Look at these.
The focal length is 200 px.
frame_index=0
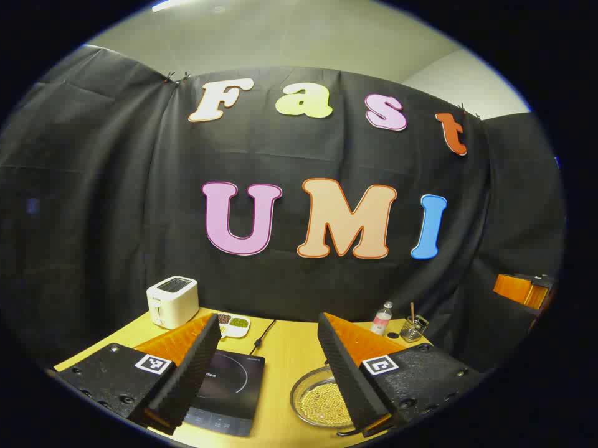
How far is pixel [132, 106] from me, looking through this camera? The camera sees pixel [132, 106] at a depth of 49.8 cm.
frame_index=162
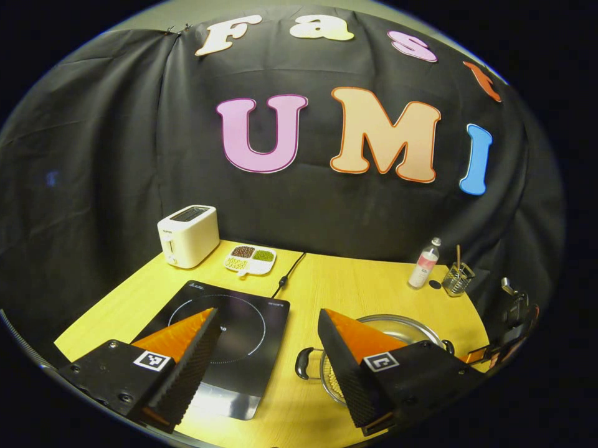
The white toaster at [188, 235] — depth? From the viewpoint of this photo, the white toaster at [188, 235] is 49.3 cm away.
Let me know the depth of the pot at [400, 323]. The distance between the camera and the pot at [400, 323] comes out to 33.4 cm.
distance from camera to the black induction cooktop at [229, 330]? The distance from the camera to the black induction cooktop at [229, 330] is 30.6 cm.
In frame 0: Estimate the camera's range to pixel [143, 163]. Looking through the camera, pixel [143, 163] is about 63.6 cm away.
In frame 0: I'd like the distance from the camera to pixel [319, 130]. The camera sees pixel [319, 130] at a depth of 65.7 cm.
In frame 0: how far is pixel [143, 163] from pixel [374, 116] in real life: The Euclidean distance from pixel [374, 116] to pixel [143, 163] measures 100.9 cm.
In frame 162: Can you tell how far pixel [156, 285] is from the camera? The range from the camera to pixel [156, 285] is 42.6 cm.
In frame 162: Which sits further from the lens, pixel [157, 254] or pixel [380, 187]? Checking pixel [380, 187] against pixel [157, 254], the farther from the camera turns out to be pixel [157, 254].
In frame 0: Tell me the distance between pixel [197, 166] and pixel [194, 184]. A string stretched from pixel [197, 166] to pixel [194, 184] would measure 8.4 cm.
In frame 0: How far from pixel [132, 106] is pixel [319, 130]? Between pixel [319, 130] and pixel [132, 106], the distance is 86.5 cm.
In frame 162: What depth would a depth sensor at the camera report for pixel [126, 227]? The camera depth at pixel [126, 227] is 56.4 cm.
